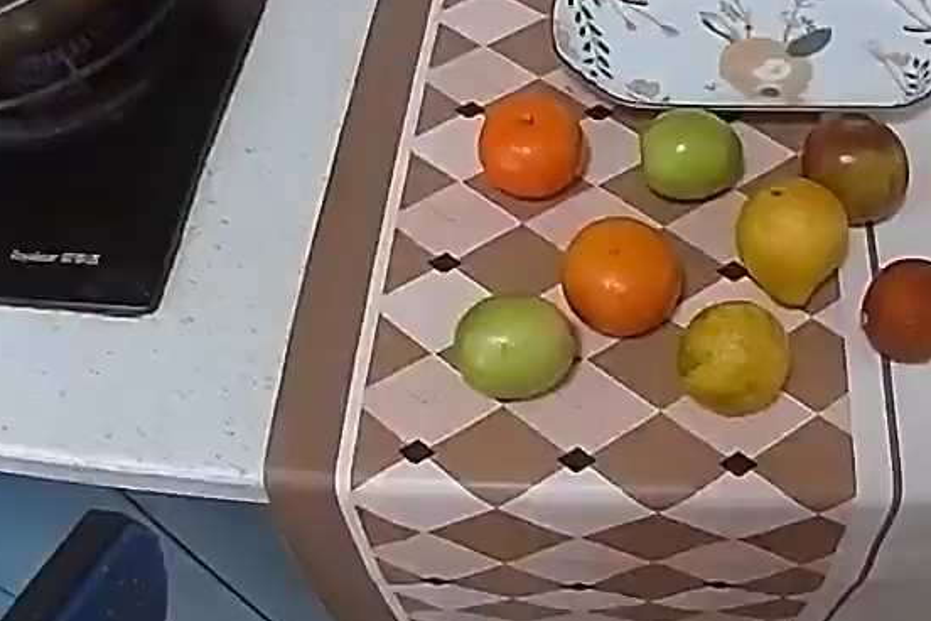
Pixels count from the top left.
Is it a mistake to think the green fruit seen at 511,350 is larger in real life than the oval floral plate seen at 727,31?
yes
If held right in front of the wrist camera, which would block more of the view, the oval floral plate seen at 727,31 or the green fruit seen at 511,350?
the oval floral plate
